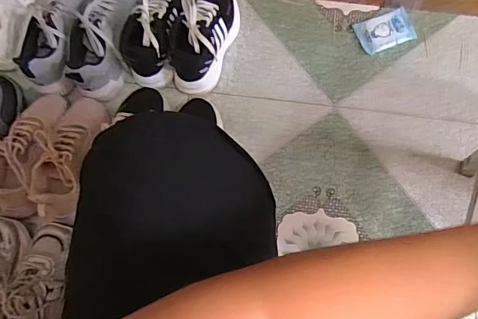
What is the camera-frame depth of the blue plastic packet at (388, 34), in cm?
84.1
